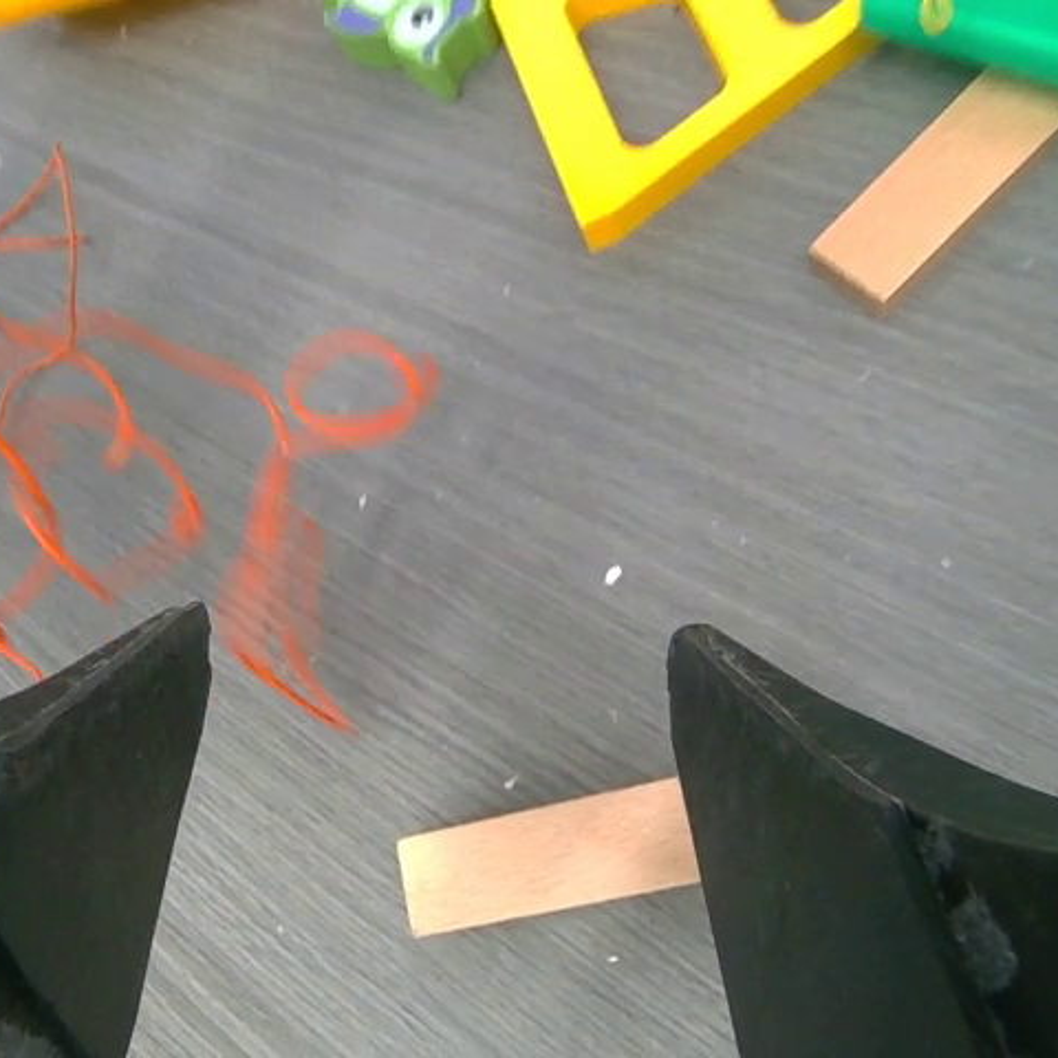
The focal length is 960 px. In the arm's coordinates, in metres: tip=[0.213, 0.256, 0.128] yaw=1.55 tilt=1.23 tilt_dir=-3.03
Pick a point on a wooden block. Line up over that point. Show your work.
Wooden block: at (594, 849)
Going straight down, the gripper lands at: (596, 727)
Offset right in the picture ≈ 0.001 m
Offset up in the picture ≈ -0.031 m
Picture right, in the arm's axes = (cos(yaw), sin(yaw)) = (cos(1.55), sin(1.55)) = (0.021, 1.000)
Picture up, in the arm's axes = (-sin(yaw), cos(yaw)) = (-1.000, 0.021)
Move = offset right · picture right + offset up · picture up = 0.001 · (0.021, 1.000) + (-0.031) · (-1.000, 0.021) = (0.031, 0.000) m
New position = tip + move = (0.213, 0.256) + (0.031, 0.000) = (0.244, 0.256) m
Distance to move = √(0.031² + 0.000²) = 0.031 m
Lined up to begin with (within 0.02 m)? 0.031 ≥ 0.02, so no
